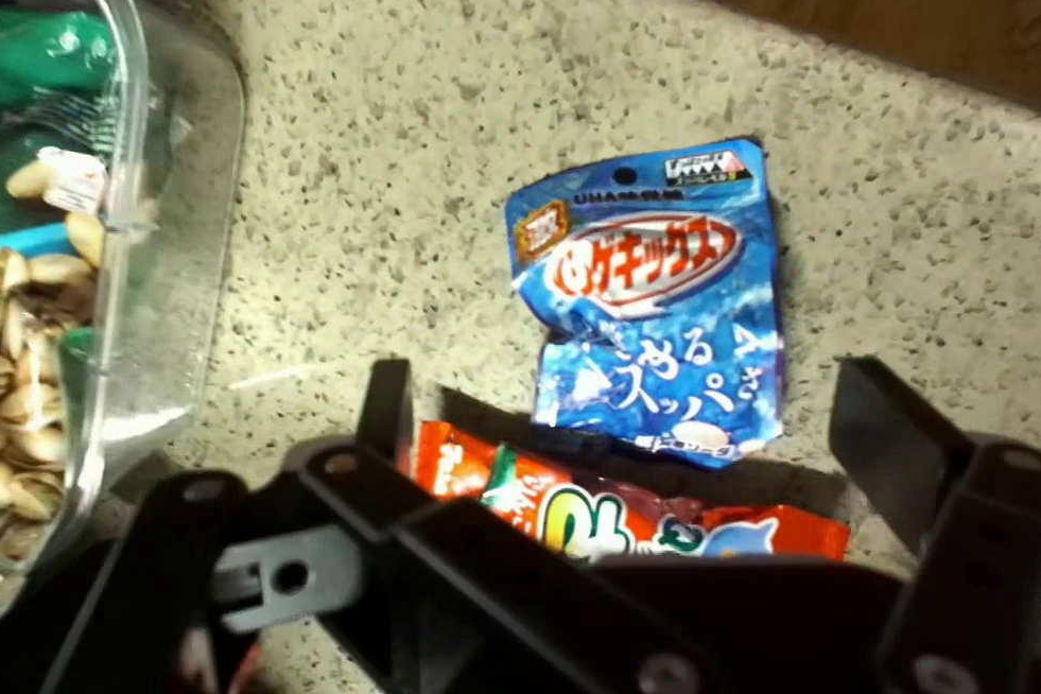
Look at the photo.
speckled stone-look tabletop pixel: (370, 195)
